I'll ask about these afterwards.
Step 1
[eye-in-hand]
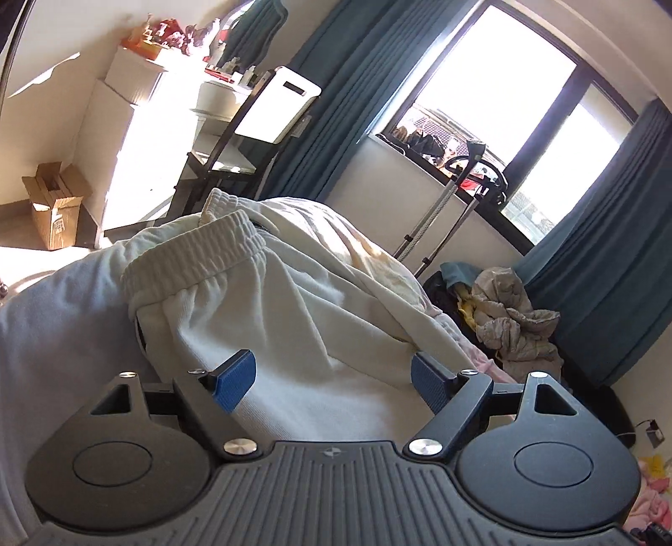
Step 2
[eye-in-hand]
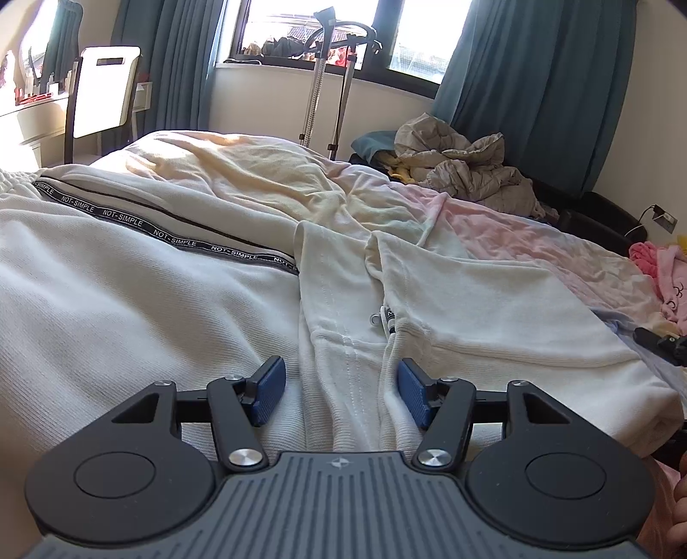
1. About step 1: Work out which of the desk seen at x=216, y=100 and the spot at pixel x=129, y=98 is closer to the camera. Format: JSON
{"answer": "spot at pixel x=129, y=98"}
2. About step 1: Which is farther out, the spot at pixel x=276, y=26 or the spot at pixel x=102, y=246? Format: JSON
{"answer": "spot at pixel x=276, y=26"}
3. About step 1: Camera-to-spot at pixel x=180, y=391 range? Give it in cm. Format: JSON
{"answer_cm": 8.2}
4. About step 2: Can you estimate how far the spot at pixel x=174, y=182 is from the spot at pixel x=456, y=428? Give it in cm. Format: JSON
{"answer_cm": 39.9}
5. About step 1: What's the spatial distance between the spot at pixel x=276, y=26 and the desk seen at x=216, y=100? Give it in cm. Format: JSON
{"answer_cm": 70.8}
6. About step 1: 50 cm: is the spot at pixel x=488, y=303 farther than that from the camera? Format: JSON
{"answer": true}
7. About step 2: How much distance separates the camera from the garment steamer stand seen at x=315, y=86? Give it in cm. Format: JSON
{"answer_cm": 115.6}
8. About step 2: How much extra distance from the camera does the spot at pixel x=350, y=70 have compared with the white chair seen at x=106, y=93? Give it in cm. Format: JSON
{"answer_cm": 29.7}
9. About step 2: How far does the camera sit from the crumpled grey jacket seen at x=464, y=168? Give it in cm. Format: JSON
{"answer_cm": 114.5}
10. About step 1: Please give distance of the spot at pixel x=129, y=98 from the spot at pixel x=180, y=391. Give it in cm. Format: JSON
{"answer_cm": 111.4}
